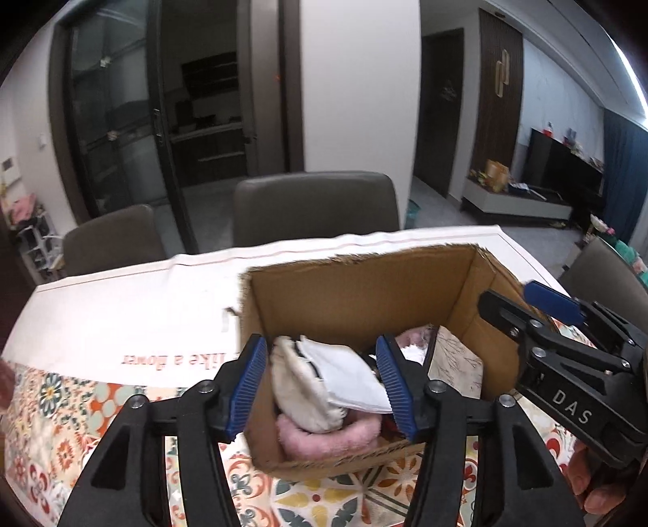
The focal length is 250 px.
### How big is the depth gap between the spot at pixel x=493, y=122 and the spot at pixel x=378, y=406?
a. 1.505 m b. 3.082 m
a

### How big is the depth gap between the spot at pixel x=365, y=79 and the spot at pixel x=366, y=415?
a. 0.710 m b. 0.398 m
a

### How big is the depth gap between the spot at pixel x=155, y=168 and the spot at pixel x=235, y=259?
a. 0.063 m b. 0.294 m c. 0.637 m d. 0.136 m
c

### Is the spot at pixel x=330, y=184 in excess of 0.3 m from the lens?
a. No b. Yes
b

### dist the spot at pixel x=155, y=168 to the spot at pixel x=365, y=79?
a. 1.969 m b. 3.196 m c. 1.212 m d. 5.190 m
c

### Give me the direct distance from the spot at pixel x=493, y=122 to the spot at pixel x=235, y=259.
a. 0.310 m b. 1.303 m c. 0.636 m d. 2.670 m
d

